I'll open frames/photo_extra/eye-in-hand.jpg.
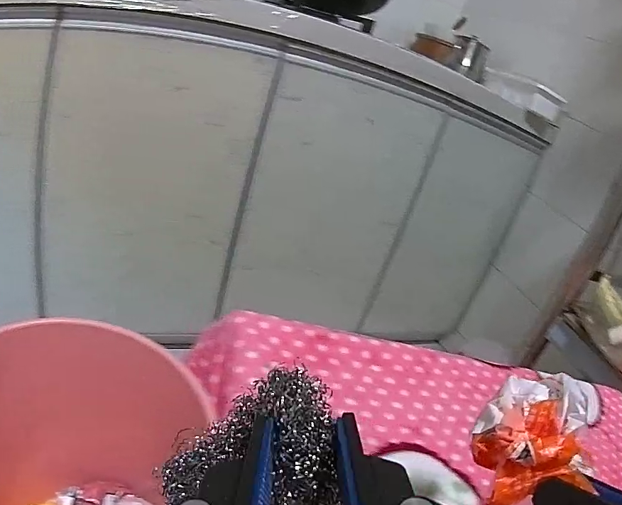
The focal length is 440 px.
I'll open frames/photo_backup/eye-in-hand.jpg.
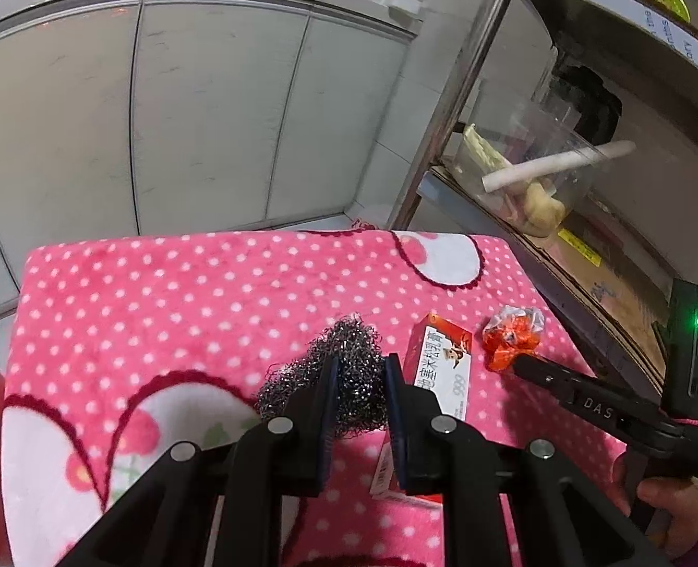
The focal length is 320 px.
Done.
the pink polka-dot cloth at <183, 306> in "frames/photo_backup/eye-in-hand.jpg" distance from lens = 0.201 m.
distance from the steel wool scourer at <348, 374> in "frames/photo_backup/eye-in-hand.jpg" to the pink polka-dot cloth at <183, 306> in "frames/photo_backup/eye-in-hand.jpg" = 0.138 m.
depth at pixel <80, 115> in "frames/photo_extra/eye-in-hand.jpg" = 0.643 m.
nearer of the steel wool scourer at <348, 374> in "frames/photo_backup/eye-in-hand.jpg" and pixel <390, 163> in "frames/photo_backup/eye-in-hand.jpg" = The steel wool scourer at <348, 374> in "frames/photo_backup/eye-in-hand.jpg".
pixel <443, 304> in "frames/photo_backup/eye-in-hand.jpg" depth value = 0.282 m.
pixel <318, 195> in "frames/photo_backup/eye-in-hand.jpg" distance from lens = 1.049 m.
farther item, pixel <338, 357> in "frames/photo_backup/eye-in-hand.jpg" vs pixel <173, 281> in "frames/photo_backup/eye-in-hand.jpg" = Pixel <173, 281> in "frames/photo_backup/eye-in-hand.jpg".
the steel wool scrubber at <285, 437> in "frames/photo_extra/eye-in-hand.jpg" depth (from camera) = 0.121 m.
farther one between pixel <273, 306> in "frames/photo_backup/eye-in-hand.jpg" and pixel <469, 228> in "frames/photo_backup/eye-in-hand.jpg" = Pixel <469, 228> in "frames/photo_backup/eye-in-hand.jpg".
